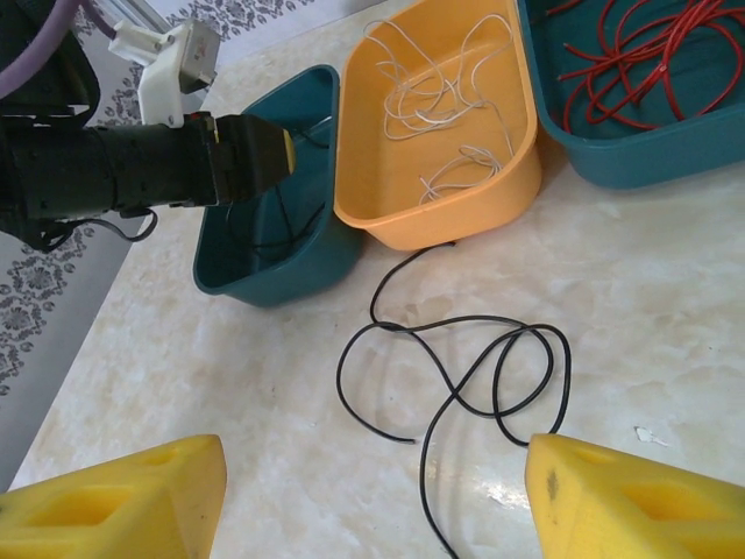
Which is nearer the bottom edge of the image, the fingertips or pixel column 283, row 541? Pixel column 283, row 541.
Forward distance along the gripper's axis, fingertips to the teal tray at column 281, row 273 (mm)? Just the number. 263
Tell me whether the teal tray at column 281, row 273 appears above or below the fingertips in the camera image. Above.
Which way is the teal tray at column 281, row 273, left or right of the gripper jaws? left
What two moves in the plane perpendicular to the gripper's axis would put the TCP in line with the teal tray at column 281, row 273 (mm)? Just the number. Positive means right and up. -72, -78
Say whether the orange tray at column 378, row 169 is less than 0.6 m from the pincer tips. Yes.
